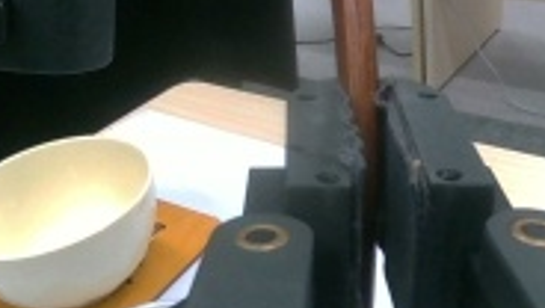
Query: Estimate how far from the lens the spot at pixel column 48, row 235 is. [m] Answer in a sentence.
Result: The camera sees the spot at pixel column 48, row 235 at a depth of 0.442m.
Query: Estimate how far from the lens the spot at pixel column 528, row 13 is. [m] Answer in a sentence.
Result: The camera sees the spot at pixel column 528, row 13 at a depth of 2.333m.
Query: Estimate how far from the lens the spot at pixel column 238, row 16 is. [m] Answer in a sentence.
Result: The camera sees the spot at pixel column 238, row 16 at a depth of 1.581m.
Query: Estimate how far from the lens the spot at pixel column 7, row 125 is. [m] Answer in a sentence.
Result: The camera sees the spot at pixel column 7, row 125 at a depth of 1.128m.
